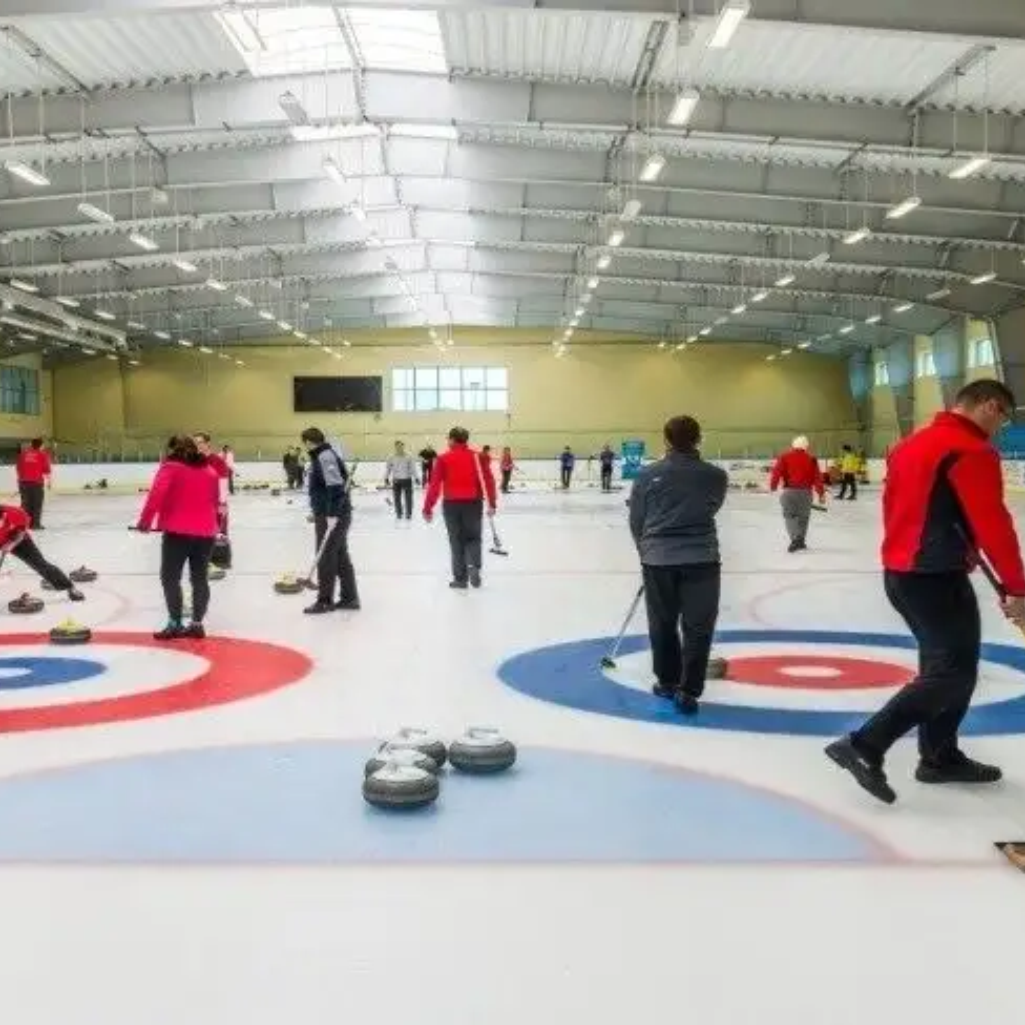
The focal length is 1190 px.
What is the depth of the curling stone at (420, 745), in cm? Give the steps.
Edge pixels: (384, 739), (447, 761)
True span ≈ 26.5 cm
Apparent span = √((447 - 384)² + (761 - 739)²) = 67 px
Distance from the camera = focal length × true span / apparent span = 1190 × 26.5 / 67 = 470.7 cm
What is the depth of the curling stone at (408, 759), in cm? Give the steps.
Edge pixels: (365, 761), (443, 762)
True span ≈ 29.5 cm
Apparent span = √((443 - 365)² + (762 - 761)²) = 78 px
Distance from the camera = focal length × true span / apparent span = 1190 × 29.5 / 78 = 450.1 cm
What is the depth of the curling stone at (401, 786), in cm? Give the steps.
Edge pixels: (362, 782), (440, 793)
True span ≈ 27.8 cm
Apparent span = √((440 - 362)² + (793 - 782)²) = 79 px
Distance from the camera = focal length × true span / apparent span = 1190 × 27.8 / 79 = 418.8 cm
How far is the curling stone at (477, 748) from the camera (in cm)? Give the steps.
Edge pixels: (447, 751), (517, 751)
True span ≈ 27.7 cm
Apparent span = 517 - 447 = 70 px
Distance from the camera = focal length × true span / apparent span = 1190 × 27.7 / 70 = 470.9 cm
